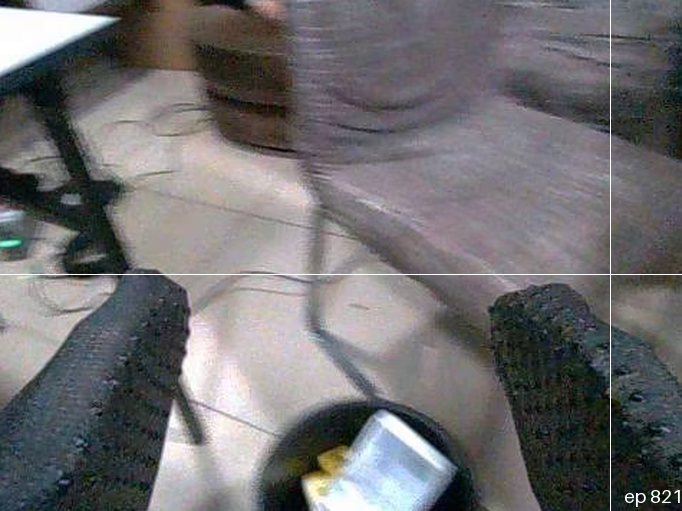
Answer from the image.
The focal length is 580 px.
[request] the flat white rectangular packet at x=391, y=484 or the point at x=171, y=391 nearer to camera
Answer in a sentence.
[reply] It's the point at x=171, y=391.
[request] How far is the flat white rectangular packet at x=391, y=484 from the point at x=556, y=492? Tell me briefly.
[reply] Looks like 61.4 centimetres.
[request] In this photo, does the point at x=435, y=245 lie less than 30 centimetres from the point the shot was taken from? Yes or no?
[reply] no
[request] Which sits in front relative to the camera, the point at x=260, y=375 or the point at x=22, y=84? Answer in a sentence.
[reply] The point at x=22, y=84 is nearer the lens.
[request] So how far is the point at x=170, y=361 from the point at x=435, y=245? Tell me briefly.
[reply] Estimated: 58.5 centimetres.
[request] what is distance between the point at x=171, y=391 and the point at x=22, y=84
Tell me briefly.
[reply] Roughly 49.3 centimetres.
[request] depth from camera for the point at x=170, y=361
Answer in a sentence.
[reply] The camera is 9.1 centimetres from the point at x=170, y=361.
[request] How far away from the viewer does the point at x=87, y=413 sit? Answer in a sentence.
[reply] It's 6.2 centimetres away.
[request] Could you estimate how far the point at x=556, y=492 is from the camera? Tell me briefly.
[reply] 8.5 centimetres, roughly.
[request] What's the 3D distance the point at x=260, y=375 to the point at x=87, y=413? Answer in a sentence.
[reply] They're about 98.4 centimetres apart.
